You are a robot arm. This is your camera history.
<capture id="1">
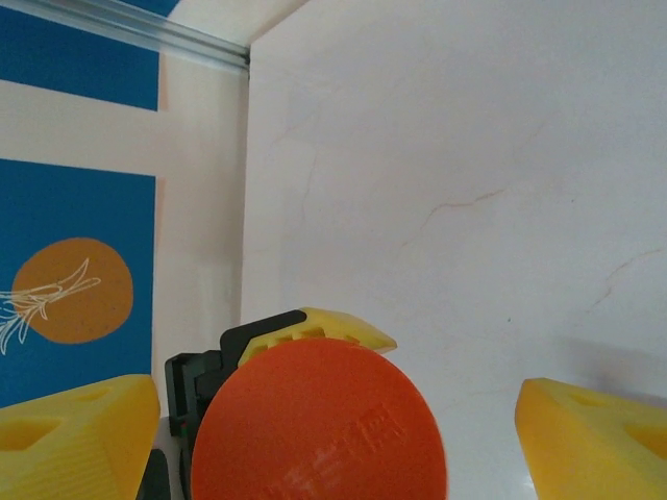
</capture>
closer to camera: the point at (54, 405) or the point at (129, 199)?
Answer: The closer one is the point at (54, 405).
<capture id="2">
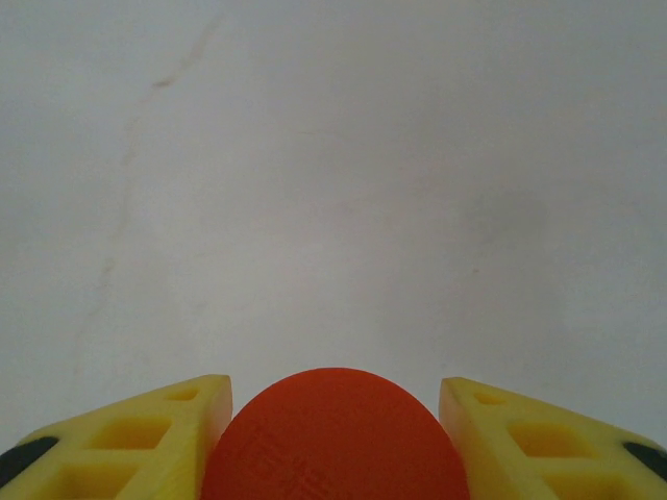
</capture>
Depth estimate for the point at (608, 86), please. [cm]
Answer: Depth: 12.8 cm.
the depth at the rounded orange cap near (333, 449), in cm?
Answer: Maybe 7.1 cm.
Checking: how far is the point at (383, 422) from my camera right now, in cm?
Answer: It's 7.3 cm away.
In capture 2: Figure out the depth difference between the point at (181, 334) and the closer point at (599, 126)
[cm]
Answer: Depth difference is 6.6 cm.
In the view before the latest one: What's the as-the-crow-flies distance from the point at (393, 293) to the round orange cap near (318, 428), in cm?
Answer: Close to 34.6 cm.
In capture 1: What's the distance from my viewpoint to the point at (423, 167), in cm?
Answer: It's 39.7 cm away.
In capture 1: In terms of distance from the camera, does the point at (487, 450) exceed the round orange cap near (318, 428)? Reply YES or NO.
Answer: YES.
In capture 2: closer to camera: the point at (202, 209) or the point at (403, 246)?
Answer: It's the point at (403, 246).
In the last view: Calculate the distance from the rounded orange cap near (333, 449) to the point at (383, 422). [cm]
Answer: Approximately 1.0 cm.
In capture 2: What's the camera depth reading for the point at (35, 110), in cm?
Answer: 22.3 cm from the camera.
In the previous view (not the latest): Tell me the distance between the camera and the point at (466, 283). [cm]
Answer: Around 35.7 cm.
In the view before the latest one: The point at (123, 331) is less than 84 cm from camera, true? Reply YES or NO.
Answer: YES.
